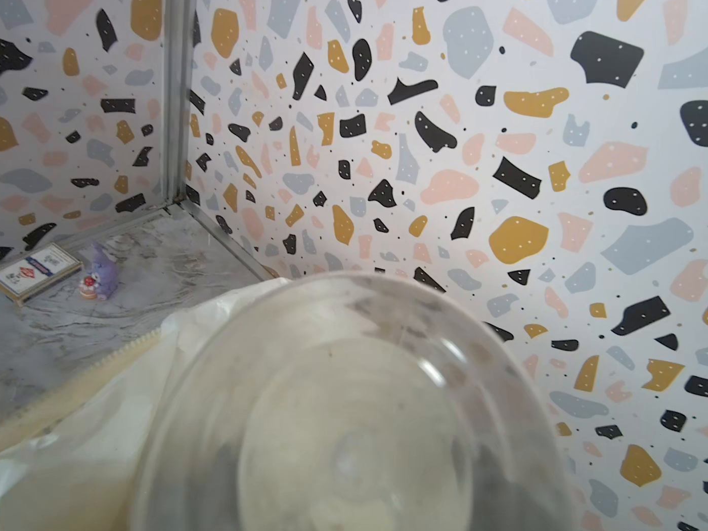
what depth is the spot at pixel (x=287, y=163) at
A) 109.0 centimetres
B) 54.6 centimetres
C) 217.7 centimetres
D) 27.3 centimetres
B)
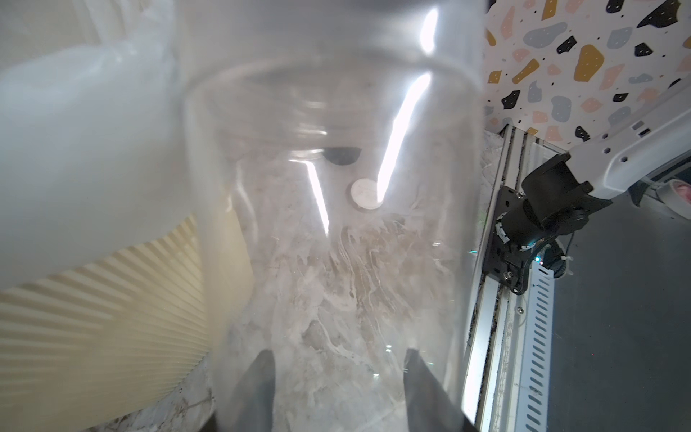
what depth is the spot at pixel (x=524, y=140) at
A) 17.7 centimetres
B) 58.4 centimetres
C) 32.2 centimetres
B)
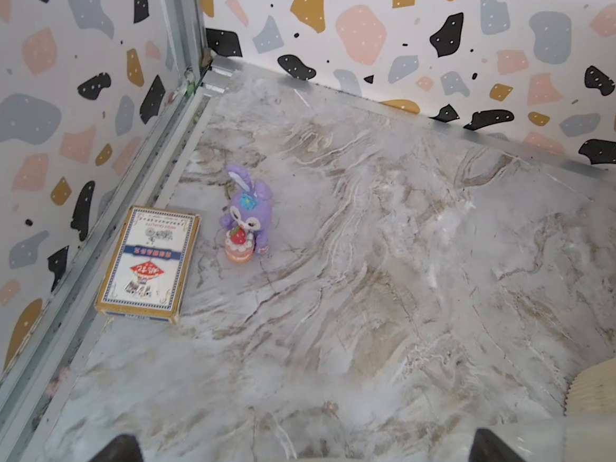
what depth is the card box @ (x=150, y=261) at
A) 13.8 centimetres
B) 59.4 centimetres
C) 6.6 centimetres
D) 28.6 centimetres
D)
